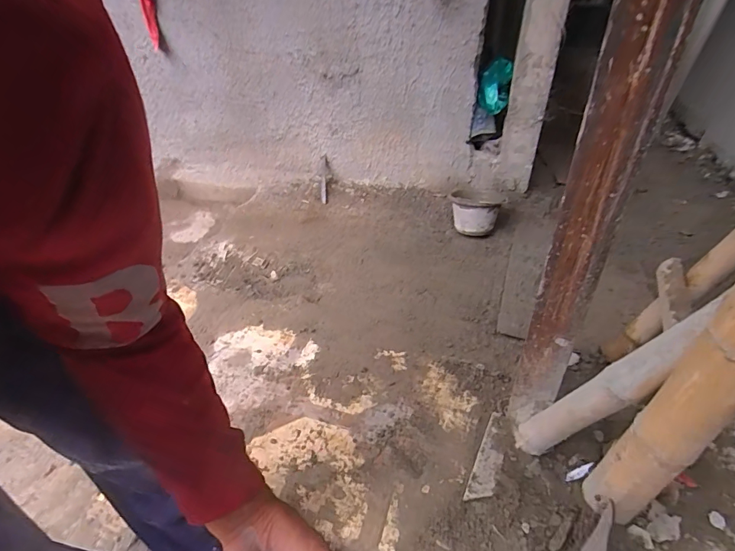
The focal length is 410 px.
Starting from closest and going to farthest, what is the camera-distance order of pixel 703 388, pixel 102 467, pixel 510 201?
pixel 102 467, pixel 703 388, pixel 510 201

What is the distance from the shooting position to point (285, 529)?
378 millimetres

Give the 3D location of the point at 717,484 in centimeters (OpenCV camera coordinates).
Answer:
(77.2, 46.1, 89.7)

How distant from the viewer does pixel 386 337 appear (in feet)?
4.256

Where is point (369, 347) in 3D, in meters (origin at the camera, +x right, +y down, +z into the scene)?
(0.007, 0.226, 1.269)

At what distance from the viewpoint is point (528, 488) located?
909 millimetres

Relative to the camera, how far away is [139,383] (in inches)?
13.30

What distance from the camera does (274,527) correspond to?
37.9 centimetres

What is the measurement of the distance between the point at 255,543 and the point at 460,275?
4.154ft

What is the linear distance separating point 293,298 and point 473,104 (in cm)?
104.7

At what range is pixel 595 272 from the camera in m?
0.728

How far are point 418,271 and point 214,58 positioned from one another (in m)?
1.384

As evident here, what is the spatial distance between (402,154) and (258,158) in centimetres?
76.1

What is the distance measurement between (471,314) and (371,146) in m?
0.965

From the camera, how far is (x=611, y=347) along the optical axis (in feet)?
3.721

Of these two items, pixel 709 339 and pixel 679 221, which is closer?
pixel 709 339

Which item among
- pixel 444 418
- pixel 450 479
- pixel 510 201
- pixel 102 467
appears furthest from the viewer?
pixel 510 201

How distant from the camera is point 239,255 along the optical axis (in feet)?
5.734

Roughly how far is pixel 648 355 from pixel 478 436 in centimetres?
48.3

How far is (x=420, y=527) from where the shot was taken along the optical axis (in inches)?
34.44

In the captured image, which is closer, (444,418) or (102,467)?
(102,467)

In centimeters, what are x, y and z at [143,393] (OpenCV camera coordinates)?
(-18.8, 9.9, 34.2)

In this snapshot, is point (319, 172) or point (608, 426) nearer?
point (608, 426)
